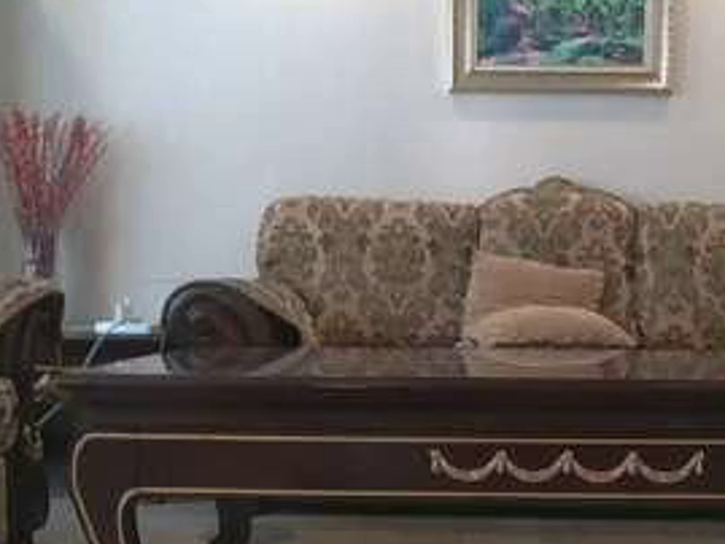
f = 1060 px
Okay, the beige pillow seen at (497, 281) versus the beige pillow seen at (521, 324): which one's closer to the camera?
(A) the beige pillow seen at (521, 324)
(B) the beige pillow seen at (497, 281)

A

